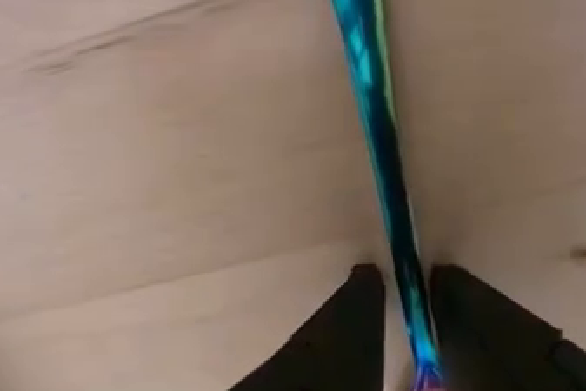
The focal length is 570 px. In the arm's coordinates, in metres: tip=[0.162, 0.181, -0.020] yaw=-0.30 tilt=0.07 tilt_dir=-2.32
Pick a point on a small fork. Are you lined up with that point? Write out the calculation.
Small fork: at (379, 162)
Spot straight below the gripper: (418, 298)
Offset right in the picture ≈ -0.007 m
Offset up in the picture ≈ 0.034 m
Picture right, in the arm's axes = (cos(yaw), sin(yaw)) = (cos(-0.30), sin(-0.30)) = (0.955, -0.296)
Picture up, in the arm's axes = (-sin(yaw), cos(yaw)) = (0.296, 0.955)
Move = offset right × picture right + offset up × picture up = -0.007 × (0.955, -0.296) + 0.034 × (0.296, 0.955) = (0.003, 0.035) m
Target = tip + move = (0.162, 0.181) + (0.003, 0.035) = (0.165, 0.216) m
Distance to move = √(0.003² + 0.035²) = 0.035 m
Lined up (within 0.02 m)? 0.035 ≥ 0.02, so no
